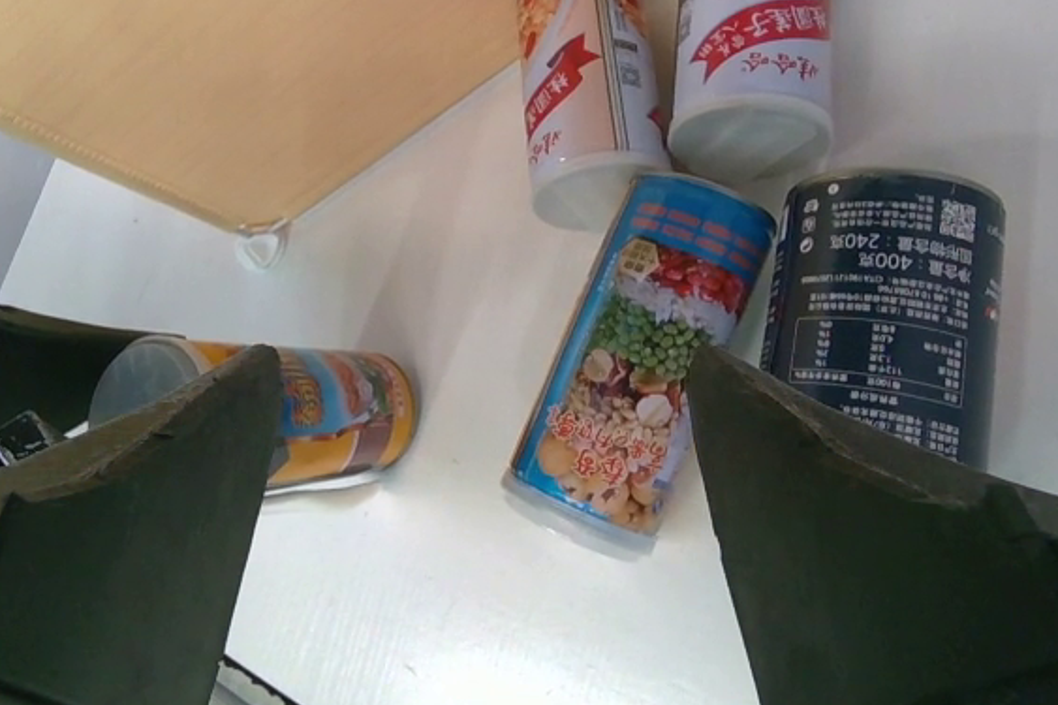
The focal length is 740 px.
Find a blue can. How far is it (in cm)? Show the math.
Location: (606, 438)
Edges: (574, 516), (710, 184)
Span in pixels = sqrt((710 - 574)**2 + (516 - 184)**2) = 359 px
Real span ~ 13.5 cm
Distance from the camera = focal length * real span / span in pixels = 740 * 13.5 / 359 = 27.8 cm
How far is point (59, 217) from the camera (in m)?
0.663
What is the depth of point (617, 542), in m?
0.268
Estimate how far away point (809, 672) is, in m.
0.093
